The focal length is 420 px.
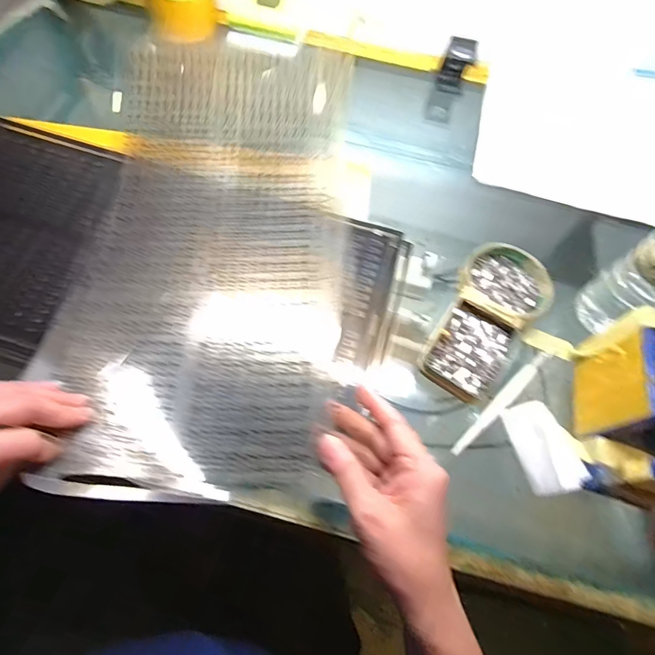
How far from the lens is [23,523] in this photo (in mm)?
356

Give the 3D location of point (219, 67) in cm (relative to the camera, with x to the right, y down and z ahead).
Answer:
(-13.1, -31.1, 48.7)

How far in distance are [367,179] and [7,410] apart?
0.396m

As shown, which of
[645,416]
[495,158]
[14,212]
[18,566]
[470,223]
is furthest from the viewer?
[470,223]

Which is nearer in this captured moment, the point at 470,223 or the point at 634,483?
the point at 634,483

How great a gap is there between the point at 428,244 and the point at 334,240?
0.325 m

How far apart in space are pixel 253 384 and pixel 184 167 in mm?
262

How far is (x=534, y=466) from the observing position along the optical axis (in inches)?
13.99

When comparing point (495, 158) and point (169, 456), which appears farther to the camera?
point (495, 158)

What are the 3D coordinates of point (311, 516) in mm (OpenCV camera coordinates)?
(-14, 145, 331)

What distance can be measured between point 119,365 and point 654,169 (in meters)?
0.682

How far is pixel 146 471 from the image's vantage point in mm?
304

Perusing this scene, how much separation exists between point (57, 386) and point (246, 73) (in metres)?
0.409

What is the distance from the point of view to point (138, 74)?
0.473 meters

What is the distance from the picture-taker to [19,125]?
0.476m

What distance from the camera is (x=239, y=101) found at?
1.585ft

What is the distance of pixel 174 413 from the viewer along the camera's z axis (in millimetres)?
334

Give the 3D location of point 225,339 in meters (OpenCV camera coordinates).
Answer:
(-0.092, 0.011, 0.369)

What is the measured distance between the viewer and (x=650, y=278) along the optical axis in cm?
36.7

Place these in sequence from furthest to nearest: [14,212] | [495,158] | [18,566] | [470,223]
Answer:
[470,223], [495,158], [14,212], [18,566]

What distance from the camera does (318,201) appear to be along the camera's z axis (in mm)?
441

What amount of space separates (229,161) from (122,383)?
26.8 cm
